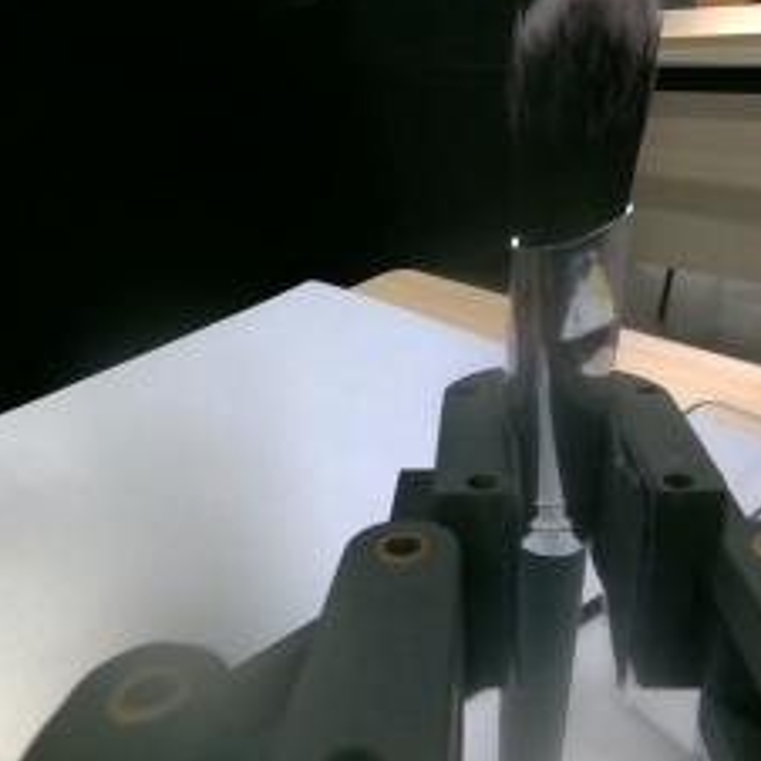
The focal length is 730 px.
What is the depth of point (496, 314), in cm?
62.2
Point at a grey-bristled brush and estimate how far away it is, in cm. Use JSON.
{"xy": [590, 25], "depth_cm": 6.7}
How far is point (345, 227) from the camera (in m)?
1.371
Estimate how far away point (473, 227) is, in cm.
136.9
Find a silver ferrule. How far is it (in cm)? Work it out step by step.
Pixel: (564, 284)
Endpoints: (550, 554), (569, 245)
Span in pixels = √((569 - 550)² + (554 - 245)²) = 310 px
Actual span ≈ 3.6 cm
Depth = focal length × actual span / span in pixels = 730 × 3.6 / 310 = 8.5 cm
